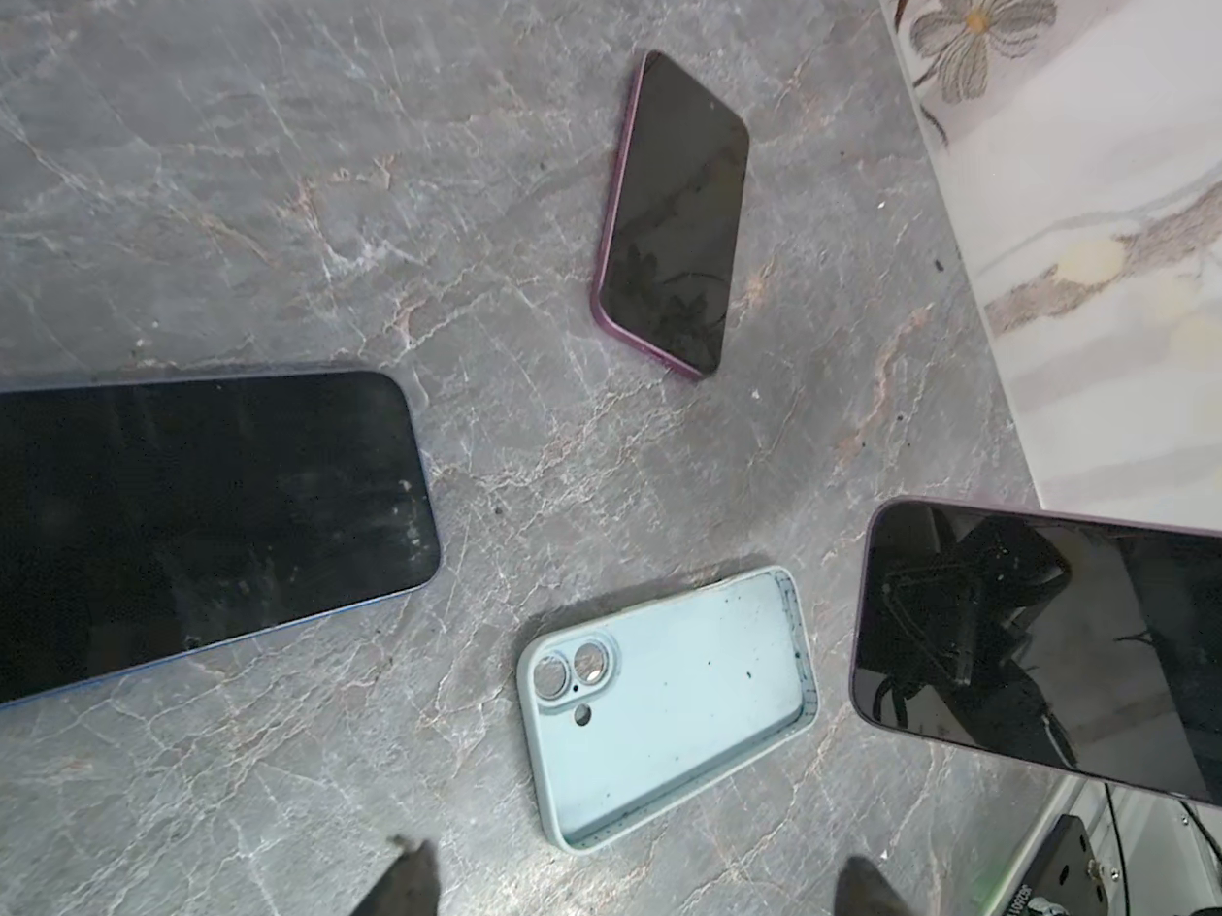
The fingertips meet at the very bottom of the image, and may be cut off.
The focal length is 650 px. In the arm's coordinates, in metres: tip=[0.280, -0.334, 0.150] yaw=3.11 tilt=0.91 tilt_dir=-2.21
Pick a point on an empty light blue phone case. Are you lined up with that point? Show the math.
Empty light blue phone case: pixel (667, 704)
Spot straight below the gripper: (366, 780)
Error right in the image ≈ 0.118 m
Error up in the image ≈ 0.019 m
Image right, in the arm's axes = (cos(yaw), sin(yaw)) = (cos(3.11), sin(3.11)) = (-1.000, 0.032)
Image up, in the arm's axes = (-sin(yaw), cos(yaw)) = (-0.032, -1.000)
Move = error right * image right + error up * image up = 0.118 * (-1.000, 0.032) + 0.019 * (-0.032, -1.000) = (-0.119, -0.015) m
Goal = tip + move = (0.280, -0.334) + (-0.119, -0.015) = (0.161, -0.349) m
Distance to move = sqrt((-0.119)^2 + (-0.015)^2) = 0.120 m
Lined up (within 0.02 m)? 0.120 >= 0.02, so no
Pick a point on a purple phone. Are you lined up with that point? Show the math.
Purple phone: pixel (1145, 663)
Spot straight below the gripper: (366, 780)
Error right in the image ≈ 0.163 m
Error up in the image ≈ 0.030 m
Image right, in the arm's axes = (cos(yaw), sin(yaw)) = (cos(3.11), sin(3.11)) = (-1.000, 0.032)
Image up, in the arm's axes = (-sin(yaw), cos(yaw)) = (-0.032, -1.000)
Move = error right * image right + error up * image up = 0.163 * (-1.000, 0.032) + 0.030 * (-0.032, -1.000) = (-0.164, -0.025) m
Goal = tip + move = (0.280, -0.334) + (-0.164, -0.025) = (0.116, -0.359) m
Distance to move = sqrt((-0.164)^2 + (-0.025)^2) = 0.166 m
Lined up (within 0.02 m)? 0.166 >= 0.02, so no
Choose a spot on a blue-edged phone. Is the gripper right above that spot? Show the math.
Blue-edged phone: pixel (68, 551)
Spot straight below the gripper: (366, 780)
Error right in the image ≈ -0.079 m
Error up in the image ≈ 0.059 m
Image right, in the arm's axes = (cos(yaw), sin(yaw)) = (cos(3.11), sin(3.11)) = (-1.000, 0.032)
Image up, in the arm's axes = (-sin(yaw), cos(yaw)) = (-0.032, -1.000)
Move = error right * image right + error up * image up = -0.079 * (-1.000, 0.032) + 0.059 * (-0.032, -1.000) = (0.077, -0.062) m
Goal = tip + move = (0.280, -0.334) + (0.077, -0.062) = (0.357, -0.396) m
Distance to move = sqrt(0.077^2 + (-0.062)^2) = 0.099 m
Lined up (within 0.02 m)? 0.099 >= 0.02, so no
